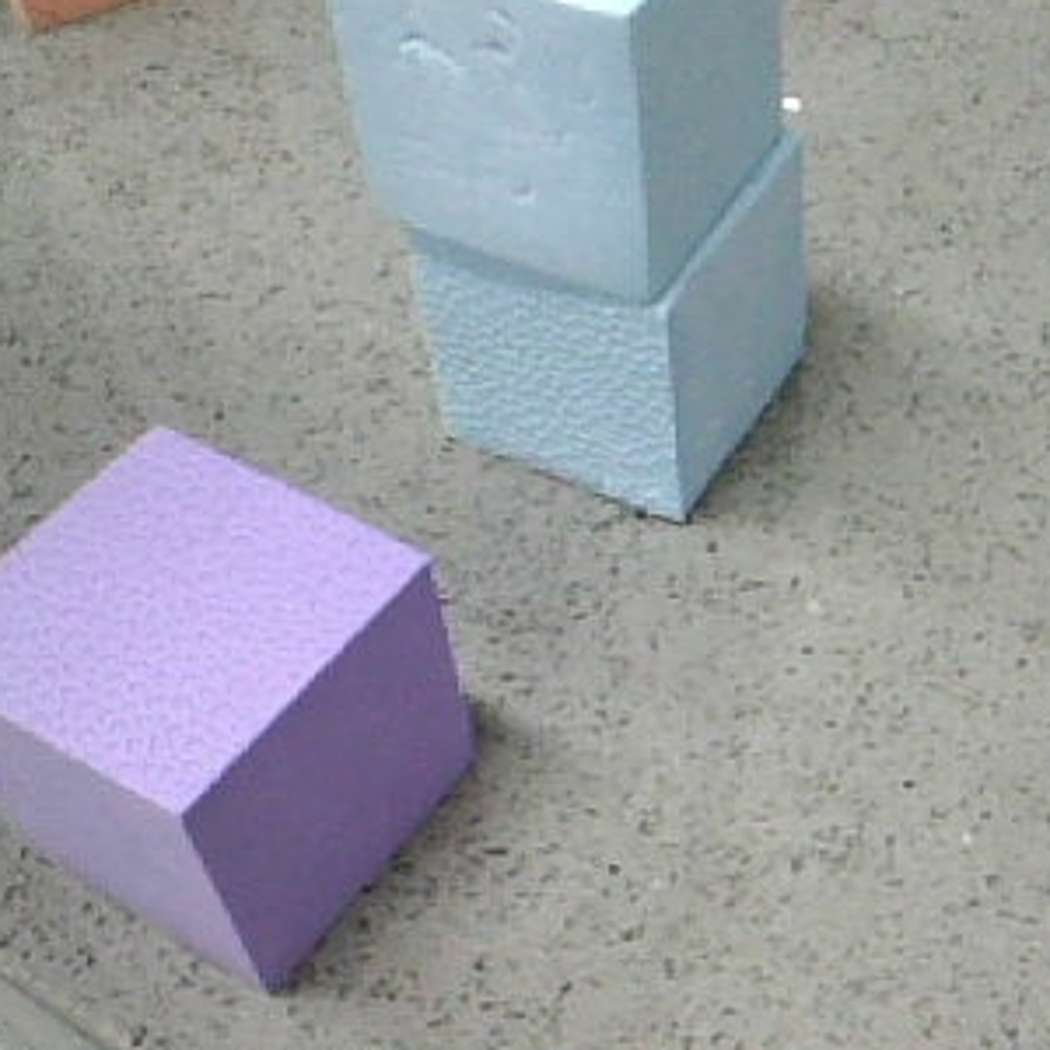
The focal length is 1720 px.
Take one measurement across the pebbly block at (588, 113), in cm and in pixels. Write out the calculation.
True size ≈ 8.0 cm
Edges: (355, 113), (778, 113)
Size in the image = 778 - 355 = 423 px
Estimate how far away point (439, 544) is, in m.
0.37
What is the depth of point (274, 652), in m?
0.27
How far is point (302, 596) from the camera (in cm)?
28.0
